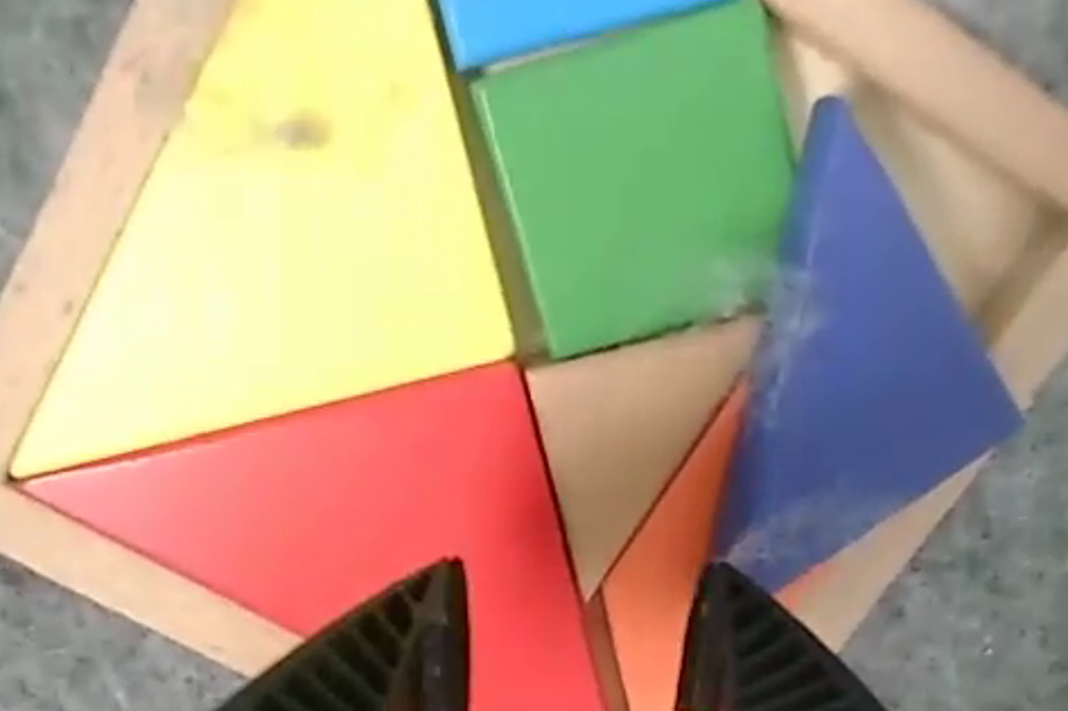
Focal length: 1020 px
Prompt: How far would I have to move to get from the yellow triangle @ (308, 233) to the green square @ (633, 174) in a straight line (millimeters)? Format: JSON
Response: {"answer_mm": 40}

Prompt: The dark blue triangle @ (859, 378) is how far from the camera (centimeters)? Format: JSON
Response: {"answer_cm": 12.6}

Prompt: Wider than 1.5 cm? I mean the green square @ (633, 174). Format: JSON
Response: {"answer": true}

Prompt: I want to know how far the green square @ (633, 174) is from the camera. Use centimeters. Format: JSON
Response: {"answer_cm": 12.4}

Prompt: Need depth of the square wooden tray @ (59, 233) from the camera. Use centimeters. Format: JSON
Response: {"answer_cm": 12.4}

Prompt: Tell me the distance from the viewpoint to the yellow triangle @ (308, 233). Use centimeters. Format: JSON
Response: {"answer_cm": 12.4}

